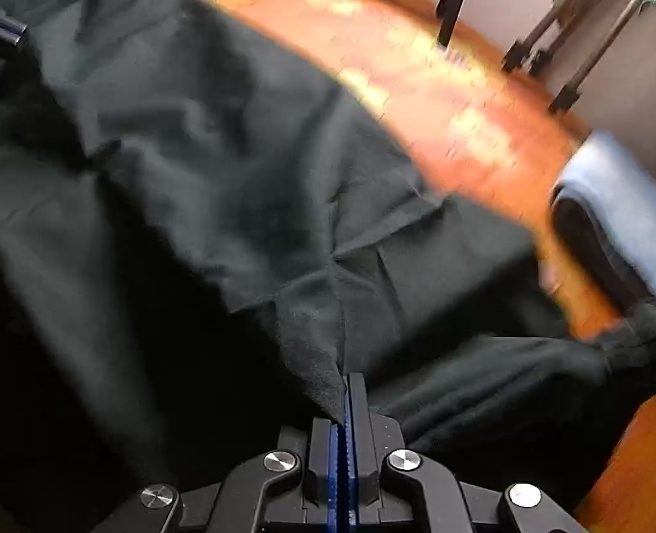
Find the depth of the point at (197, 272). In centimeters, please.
14.4
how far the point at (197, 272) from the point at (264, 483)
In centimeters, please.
9.2
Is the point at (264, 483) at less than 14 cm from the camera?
Yes
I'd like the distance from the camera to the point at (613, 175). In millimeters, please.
340
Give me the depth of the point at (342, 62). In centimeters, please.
32.0
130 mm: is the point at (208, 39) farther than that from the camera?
Yes
